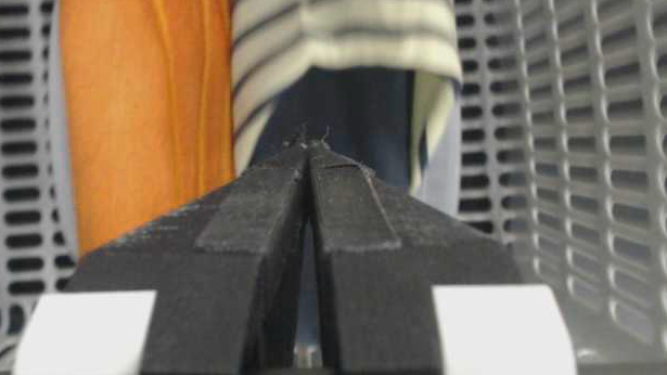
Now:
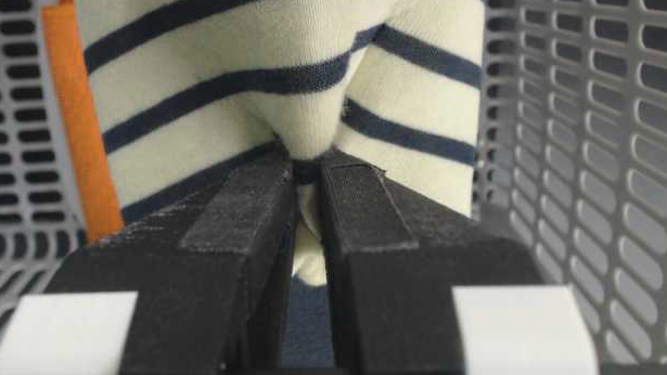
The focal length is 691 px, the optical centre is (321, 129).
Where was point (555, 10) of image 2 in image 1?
[556, 16]
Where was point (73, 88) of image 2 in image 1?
[76, 74]
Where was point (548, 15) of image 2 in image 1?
[550, 26]
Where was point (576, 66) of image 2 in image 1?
[585, 59]
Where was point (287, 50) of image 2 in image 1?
out of view
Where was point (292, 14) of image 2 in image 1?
out of view
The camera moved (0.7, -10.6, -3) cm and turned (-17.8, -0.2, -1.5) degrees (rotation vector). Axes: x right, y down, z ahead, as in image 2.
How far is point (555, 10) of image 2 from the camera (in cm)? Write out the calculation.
Match in image 1: (556, 16)
Lens distortion: small
With the camera's turn undone = (556, 16) rotated by (17.8, 0.2, 1.5) degrees = (590, -217)
Parallax in y = -217 - 10 = -227 px
Pixels from centre = -217 - 129 = -346 px
Depth = (focal length × move down - pixels from centre × move ahead) / parallax = (691 × (-10.6) - (-346) × (-3)) / (-227) = (-7324.6 - 1038) / (-227) = -8362.6 / (-227) = 36.8 cm
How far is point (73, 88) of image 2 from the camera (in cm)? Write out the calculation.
Match in image 1: (76, 74)
Lens distortion: small
With the camera's turn undone = (76, 74) rotated by (17.8, 0.2, 1.5) degrees = (64, -162)
Parallax in y = -162 - 88 = -250 px
Pixels from centre = -162 - 129 = -291 px
Depth = (focal length × move down - pixels from centre × move ahead) / parallax = (691 × (-10.6) - (-291) × (-3)) / (-250) = (-7324.6 - 873) / (-250) = -8197.6 / (-250) = 32.8 cm
